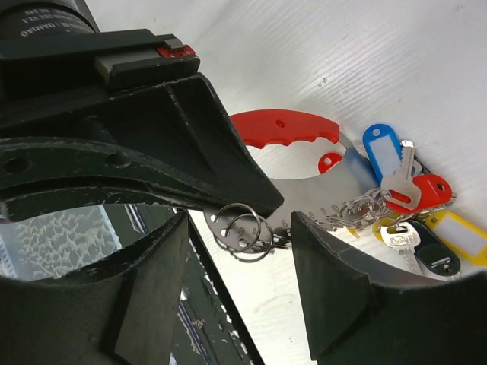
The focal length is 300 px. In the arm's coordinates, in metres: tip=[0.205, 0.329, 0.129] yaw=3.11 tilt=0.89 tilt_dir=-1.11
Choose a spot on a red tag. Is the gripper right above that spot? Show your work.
Red tag: at (330, 159)
Where the gripper would land: (239, 216)
Gap right in the image ≈ 0.016 m
Gap up in the image ≈ 0.024 m
Image right, in the arm's axes = (cos(yaw), sin(yaw)) = (cos(3.11), sin(3.11)) = (-1.000, 0.032)
Image up, in the arm's axes = (-sin(yaw), cos(yaw)) = (-0.032, -1.000)
Move = gap right * image right + gap up * image up = 0.016 * (-1.000, 0.032) + 0.024 * (-0.032, -1.000) = (-0.017, -0.023) m
Goal = tip + move = (0.205, 0.329) + (-0.017, -0.023) = (0.188, 0.306) m
Length of the move = sqrt((-0.017)^2 + (-0.023)^2) = 0.029 m
Lined up (within 0.02 m)? 0.029 >= 0.02, so no
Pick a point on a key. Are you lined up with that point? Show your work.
Key: at (401, 237)
Where the gripper would land: (239, 216)
Gap right in the image ≈ 0.070 m
Gap up in the image ≈ -0.032 m
Image right, in the arm's axes = (cos(yaw), sin(yaw)) = (cos(3.11), sin(3.11)) = (-1.000, 0.032)
Image up, in the arm's axes = (-sin(yaw), cos(yaw)) = (-0.032, -1.000)
Move = gap right * image right + gap up * image up = 0.070 * (-1.000, 0.032) + (-0.032) * (-0.032, -1.000) = (-0.069, 0.034) m
Goal = tip + move = (0.205, 0.329) + (-0.069, 0.034) = (0.136, 0.363) m
Length of the move = sqrt((-0.069)^2 + 0.034^2) = 0.077 m
Lined up (within 0.02 m)? 0.077 >= 0.02, so no
